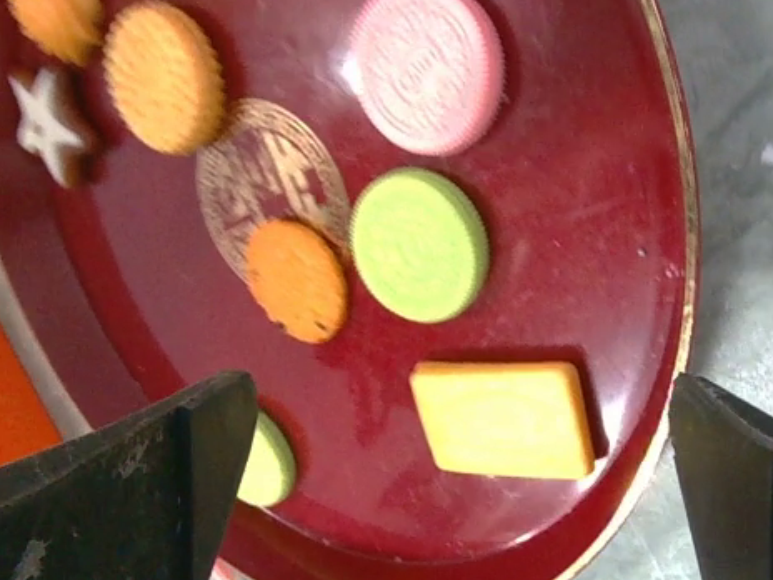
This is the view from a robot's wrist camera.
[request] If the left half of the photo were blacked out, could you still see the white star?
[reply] no
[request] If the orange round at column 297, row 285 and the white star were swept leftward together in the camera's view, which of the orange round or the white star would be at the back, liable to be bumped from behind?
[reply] the orange round
